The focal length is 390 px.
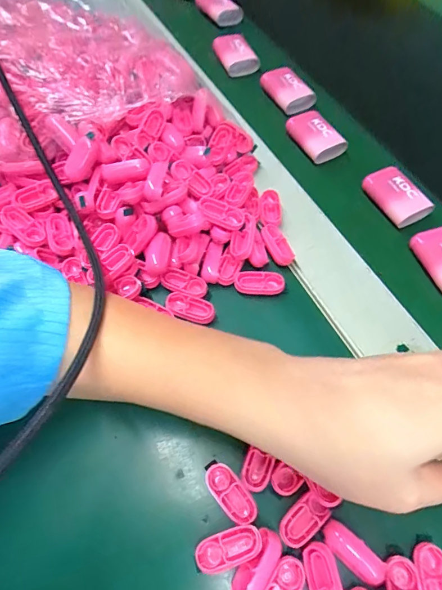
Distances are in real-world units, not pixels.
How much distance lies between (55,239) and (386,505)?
245 millimetres

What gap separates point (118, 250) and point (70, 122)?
98 mm

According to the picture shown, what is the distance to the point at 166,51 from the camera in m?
0.33

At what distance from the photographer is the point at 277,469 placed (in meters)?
0.22

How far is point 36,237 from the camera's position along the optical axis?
0.26 metres

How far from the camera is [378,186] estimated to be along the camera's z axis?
0.31 m

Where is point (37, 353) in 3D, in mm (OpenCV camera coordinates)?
(-84, 27, 177)

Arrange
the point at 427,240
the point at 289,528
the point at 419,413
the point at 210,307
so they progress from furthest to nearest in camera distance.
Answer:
the point at 427,240 → the point at 210,307 → the point at 289,528 → the point at 419,413

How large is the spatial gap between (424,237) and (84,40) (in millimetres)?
301

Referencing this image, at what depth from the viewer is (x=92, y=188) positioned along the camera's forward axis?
0.894 ft

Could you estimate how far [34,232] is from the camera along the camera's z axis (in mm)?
263

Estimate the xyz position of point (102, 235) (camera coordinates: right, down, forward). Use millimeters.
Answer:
(-80, -40, 262)

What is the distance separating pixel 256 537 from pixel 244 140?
27.8 cm

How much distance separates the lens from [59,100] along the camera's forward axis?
0.896ft

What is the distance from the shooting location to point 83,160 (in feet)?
0.88

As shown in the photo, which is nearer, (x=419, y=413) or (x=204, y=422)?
(x=419, y=413)

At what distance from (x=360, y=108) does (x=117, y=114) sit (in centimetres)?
56.2

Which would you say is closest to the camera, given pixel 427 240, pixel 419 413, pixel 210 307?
pixel 419 413

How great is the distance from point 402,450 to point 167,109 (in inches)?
10.71

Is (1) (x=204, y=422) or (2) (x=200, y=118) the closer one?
(1) (x=204, y=422)

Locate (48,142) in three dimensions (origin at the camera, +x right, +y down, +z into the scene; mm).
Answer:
(-124, -110, 279)

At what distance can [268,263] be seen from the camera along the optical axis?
0.919ft
